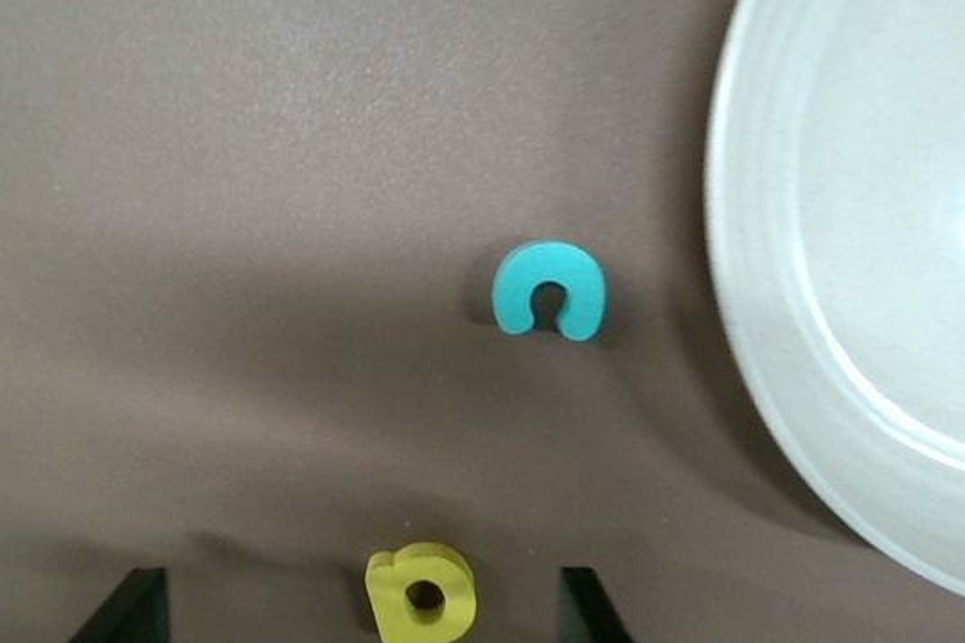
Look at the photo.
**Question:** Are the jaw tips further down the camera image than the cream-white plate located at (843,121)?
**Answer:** Yes.

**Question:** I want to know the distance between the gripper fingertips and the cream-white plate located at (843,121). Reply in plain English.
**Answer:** Approximately 15.1 centimetres.

